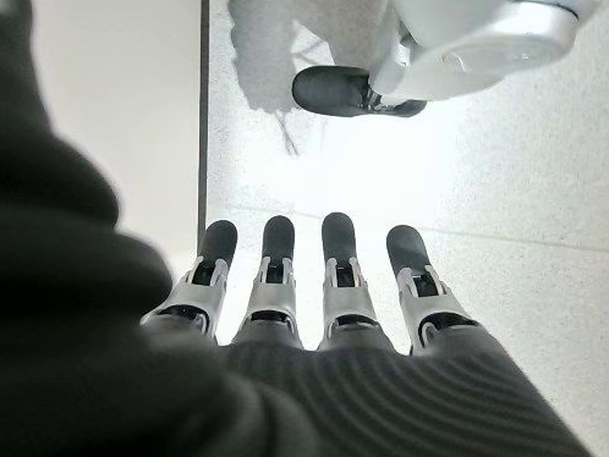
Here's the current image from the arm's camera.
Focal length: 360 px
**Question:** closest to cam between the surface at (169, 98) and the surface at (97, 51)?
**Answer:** The surface at (97, 51).

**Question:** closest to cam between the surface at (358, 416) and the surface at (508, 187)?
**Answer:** The surface at (358, 416).

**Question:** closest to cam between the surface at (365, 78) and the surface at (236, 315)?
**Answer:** The surface at (365, 78).

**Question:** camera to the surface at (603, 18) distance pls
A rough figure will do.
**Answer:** 49 cm.

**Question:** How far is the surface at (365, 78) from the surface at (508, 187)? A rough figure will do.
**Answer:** 26 cm.

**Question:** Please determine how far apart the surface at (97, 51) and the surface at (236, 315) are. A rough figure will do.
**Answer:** 45 cm.

